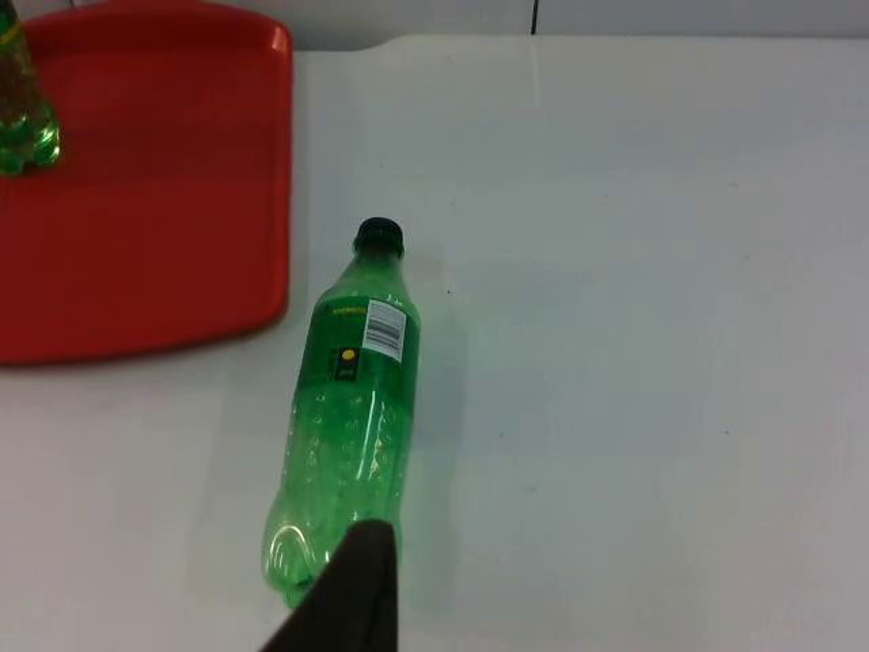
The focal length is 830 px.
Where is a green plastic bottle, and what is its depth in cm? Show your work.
Location: (349, 428)
Endpoints: (292, 402), (411, 428)
Apparent span = sqrt((411 - 292)^2 + (428 - 402)^2) = 122 px
Real span ≈ 6.2 cm
Distance from the camera = focal length * real span / apparent span = 830 * 6.2 / 122 = 42.2 cm
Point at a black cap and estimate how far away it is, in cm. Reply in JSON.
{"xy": [378, 235], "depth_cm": 50.4}
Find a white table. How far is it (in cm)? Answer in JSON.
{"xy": [652, 341], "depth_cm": 50.5}
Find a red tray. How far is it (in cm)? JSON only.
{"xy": [151, 204], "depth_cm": 57.6}
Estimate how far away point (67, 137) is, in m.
0.623
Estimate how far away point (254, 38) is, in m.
0.698
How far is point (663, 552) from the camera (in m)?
0.418
